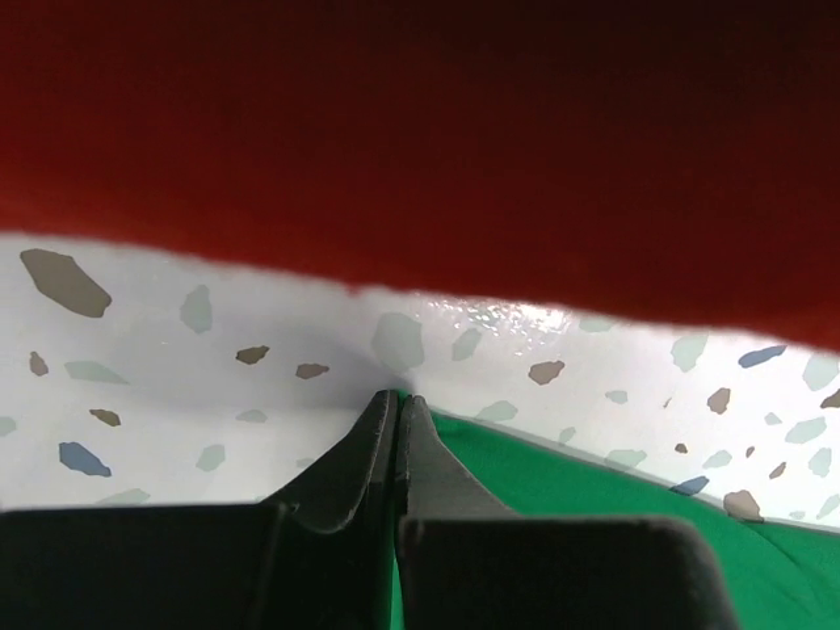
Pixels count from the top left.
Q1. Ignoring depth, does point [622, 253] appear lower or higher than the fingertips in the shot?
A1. higher

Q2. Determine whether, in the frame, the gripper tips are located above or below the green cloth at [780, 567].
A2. above

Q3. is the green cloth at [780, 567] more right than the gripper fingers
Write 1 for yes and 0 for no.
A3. 1

